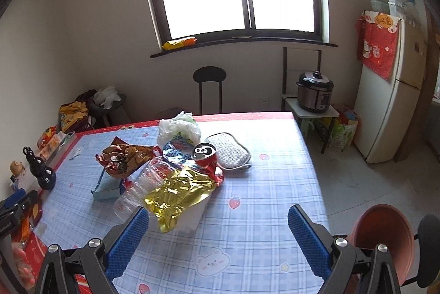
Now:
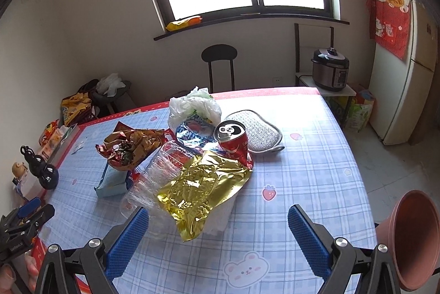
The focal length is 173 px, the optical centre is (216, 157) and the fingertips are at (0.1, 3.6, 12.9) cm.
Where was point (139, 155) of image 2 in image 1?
[132, 166]
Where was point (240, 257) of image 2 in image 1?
[207, 251]
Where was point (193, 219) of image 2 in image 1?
[170, 216]
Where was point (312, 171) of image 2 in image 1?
[274, 186]
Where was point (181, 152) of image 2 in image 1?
[166, 166]
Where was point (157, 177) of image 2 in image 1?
[145, 184]
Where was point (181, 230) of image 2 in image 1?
[161, 225]
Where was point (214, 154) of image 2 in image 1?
[190, 169]
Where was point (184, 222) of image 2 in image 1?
[164, 219]
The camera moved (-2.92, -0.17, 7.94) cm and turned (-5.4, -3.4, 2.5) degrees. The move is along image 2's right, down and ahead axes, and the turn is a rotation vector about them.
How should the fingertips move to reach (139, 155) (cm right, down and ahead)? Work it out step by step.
Same point in image 1: (132, 166)
Lens distortion: small
Corrected for the turn = (132, 166) rotated by (5.4, 3.4, -2.5) degrees = (145, 153)
Disparity in x = 145 - 139 = 6 px, too small to triangulate
Estimated depth ~ 33.3 cm
Right of the camera ~ -16.0 cm
Down from the camera ~ -0.3 cm
Offset = (right, down, depth) - fingertips = (-16.0, -0.3, 33.3) - (0.1, 3.6, 12.9) = (-16.1, -3.9, 20.4) cm
Between the fingers? no
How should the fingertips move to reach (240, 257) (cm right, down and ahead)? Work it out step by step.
Same point in image 1: (207, 251)
Lens distortion: noticeable, but triangulation still works here
Corrected for the turn = (207, 251) rotated by (5.4, 3.4, -2.5) degrees = (221, 231)
Disparity in y = 231 - 257 = -26 px
Pixels from centre = 231 - 157 = 74 px
Depth = (focal length * move down - pixels from centre * move ahead) / disparity = (173 * (-0.17) - 74 * 7.94) / (-26) = (-29.41 - 587.56) / (-26) = -616.97 / (-26) = 23.7 cm
Right of the camera ~ 3.7 cm
Down from the camera ~ 15.6 cm
Offset = (right, down, depth) - fingertips = (3.7, 15.6, 23.7) - (0.1, 3.6, 12.9) = (3.6, 12.0, 10.8) cm
Between the fingers? no
